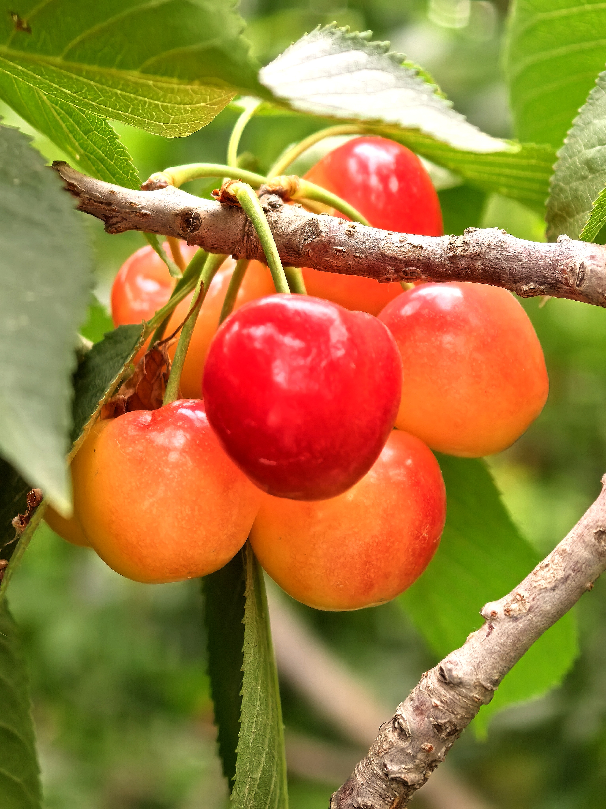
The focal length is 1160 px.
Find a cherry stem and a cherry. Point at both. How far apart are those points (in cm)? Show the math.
Cherry stem: pixel (190, 324), depth ≈ 14.8 cm
Cherry: pixel (301, 393), depth ≈ 12.1 cm
Offset across the image ≈ 1.7 cm
Depth offset = 14.8 − 12.1 = 2.7 cm
Total distance = √(offset across the image² + depth offset²) = √(1.7² + 2.7²) = 3.2 cm
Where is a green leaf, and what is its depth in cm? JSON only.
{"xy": [468, 166], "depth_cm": 17.6}
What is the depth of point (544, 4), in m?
0.186
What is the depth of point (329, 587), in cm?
14.4
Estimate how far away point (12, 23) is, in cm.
12.5
